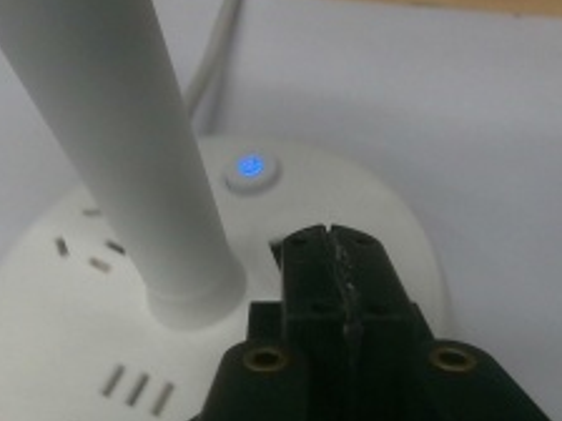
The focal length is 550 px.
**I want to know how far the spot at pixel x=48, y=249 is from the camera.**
14.6 cm

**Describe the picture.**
A black gripper reaches over a round white base with slots, a thick post and a glowing blue button, on a pale surface with a cable behind.

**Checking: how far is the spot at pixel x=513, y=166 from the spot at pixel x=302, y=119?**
7.9 cm

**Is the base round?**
Yes, it looks round.

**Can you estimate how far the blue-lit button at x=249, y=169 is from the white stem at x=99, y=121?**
7.4 cm

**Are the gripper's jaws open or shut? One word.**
Shut

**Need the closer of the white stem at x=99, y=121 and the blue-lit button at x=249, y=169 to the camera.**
The white stem

